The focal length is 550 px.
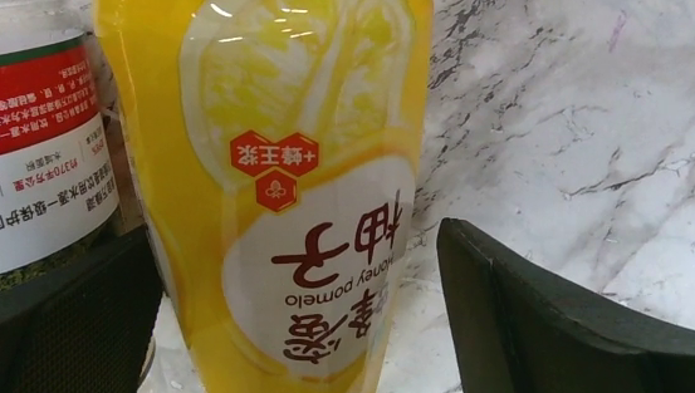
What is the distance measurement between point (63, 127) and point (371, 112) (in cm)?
6.7

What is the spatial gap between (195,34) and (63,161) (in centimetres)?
5.3

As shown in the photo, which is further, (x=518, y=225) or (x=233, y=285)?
(x=518, y=225)

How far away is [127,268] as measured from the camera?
0.118 metres

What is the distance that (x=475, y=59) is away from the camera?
0.490 ft

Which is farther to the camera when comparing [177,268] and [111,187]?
[111,187]

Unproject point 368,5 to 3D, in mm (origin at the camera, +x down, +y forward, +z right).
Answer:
(-29, 81, 3)

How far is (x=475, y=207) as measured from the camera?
16.8 centimetres

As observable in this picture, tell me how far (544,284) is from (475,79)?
0.072m

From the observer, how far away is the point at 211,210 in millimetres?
93

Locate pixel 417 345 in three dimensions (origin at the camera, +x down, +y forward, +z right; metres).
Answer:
(0.050, 0.188, 0.023)

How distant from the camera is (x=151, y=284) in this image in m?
0.134

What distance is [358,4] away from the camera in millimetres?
80

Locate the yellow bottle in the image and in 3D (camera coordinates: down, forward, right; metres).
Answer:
(294,106), at (-0.014, 0.084, -0.008)

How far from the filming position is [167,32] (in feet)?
0.255

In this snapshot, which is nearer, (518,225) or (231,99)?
(231,99)

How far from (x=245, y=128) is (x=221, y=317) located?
0.041 metres

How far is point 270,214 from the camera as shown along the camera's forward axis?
0.093 meters
